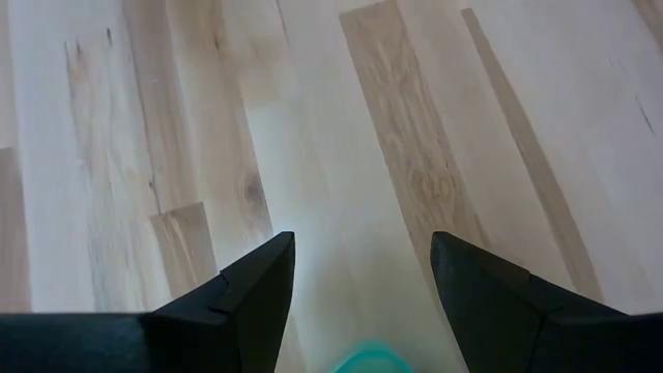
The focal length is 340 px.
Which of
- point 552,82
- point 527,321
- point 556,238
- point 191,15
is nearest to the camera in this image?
point 527,321

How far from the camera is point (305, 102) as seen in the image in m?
0.247

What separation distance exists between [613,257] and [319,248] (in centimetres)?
18.9

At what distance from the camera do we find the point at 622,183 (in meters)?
0.220

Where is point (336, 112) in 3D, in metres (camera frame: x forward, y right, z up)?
(0.244, 0.001, 0.056)

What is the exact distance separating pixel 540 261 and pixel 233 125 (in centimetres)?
22.9

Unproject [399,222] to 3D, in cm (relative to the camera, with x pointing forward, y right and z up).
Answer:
(22.6, 4.4, -2.2)

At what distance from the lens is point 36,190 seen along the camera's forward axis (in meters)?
0.247

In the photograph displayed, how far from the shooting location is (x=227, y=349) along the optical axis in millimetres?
55

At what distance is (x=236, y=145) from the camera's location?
0.244 m

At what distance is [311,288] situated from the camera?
0.726 ft

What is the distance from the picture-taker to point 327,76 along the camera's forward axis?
250 mm

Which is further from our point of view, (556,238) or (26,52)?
(26,52)

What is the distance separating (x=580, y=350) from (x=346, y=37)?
0.818 ft

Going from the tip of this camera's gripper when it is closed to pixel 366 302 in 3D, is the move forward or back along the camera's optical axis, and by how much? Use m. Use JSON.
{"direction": "forward", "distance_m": 0.108}

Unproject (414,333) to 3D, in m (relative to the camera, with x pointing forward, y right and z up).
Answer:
(0.211, 0.051, -0.090)

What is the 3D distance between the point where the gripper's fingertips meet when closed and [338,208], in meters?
0.121

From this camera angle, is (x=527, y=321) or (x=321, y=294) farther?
(x=321, y=294)

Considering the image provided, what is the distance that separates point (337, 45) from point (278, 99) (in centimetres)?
6.2

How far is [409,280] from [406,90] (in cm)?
13.3

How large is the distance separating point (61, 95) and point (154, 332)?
31.1 cm

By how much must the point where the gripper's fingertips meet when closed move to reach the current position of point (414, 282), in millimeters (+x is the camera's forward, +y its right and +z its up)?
(108, 42, -41)

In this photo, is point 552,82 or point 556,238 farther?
point 552,82

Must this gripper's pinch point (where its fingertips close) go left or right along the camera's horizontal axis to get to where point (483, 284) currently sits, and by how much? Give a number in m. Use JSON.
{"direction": "right", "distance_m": 0.024}

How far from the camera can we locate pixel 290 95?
0.249 meters

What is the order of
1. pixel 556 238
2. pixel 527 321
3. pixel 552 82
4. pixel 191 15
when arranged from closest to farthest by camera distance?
pixel 527 321 < pixel 556 238 < pixel 552 82 < pixel 191 15

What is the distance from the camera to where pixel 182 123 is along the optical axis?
25.0 centimetres
